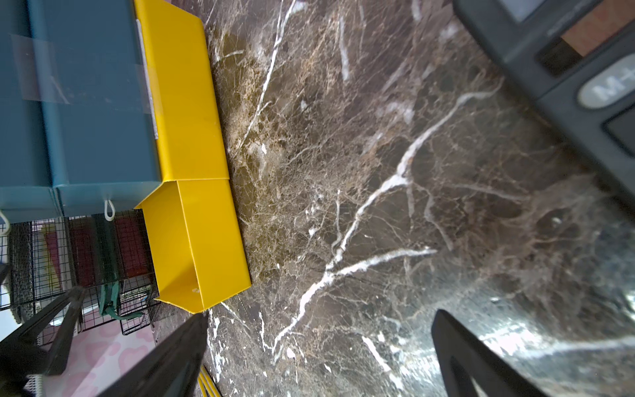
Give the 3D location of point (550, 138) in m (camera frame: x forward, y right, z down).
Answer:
(0.101, 0.107, -0.026)

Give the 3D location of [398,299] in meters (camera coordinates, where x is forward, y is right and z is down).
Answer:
(0.156, 0.058, 0.066)

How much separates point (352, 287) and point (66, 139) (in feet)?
0.878

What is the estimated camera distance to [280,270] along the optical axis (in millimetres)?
242

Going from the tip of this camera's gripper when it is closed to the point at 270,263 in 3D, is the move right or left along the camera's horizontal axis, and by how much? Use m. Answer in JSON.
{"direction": "left", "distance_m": 0.052}

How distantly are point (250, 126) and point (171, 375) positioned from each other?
224mm

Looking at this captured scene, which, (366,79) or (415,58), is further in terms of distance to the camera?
(366,79)

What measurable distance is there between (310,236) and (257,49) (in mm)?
189

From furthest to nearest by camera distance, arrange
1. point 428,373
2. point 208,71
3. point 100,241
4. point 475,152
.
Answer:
point 100,241, point 208,71, point 428,373, point 475,152

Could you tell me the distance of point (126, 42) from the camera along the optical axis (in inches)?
9.45

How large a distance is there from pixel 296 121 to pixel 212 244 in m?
0.158

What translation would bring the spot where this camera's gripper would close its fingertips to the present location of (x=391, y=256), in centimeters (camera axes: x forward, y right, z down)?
(6.1, 5.3, -1.3)

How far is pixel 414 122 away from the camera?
0.138 m

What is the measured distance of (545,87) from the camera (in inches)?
3.27

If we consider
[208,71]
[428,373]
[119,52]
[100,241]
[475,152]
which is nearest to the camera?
[475,152]

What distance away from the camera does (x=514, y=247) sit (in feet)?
0.369

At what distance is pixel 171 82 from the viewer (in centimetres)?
26.2

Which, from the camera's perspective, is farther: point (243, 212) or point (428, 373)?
point (243, 212)

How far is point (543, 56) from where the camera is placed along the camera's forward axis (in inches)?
3.21

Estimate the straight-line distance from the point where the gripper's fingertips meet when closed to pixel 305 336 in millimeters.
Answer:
152

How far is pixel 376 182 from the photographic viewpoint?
15.8cm

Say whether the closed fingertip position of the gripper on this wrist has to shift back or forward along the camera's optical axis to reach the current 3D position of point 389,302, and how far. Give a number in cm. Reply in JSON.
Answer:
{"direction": "forward", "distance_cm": 6.5}

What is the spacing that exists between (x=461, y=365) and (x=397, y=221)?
8.5 cm

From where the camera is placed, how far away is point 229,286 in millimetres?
257

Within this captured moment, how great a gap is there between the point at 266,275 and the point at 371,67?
0.722 ft

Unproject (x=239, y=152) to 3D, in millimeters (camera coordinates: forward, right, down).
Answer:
(275, -93, -53)

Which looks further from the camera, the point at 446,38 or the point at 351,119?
the point at 351,119
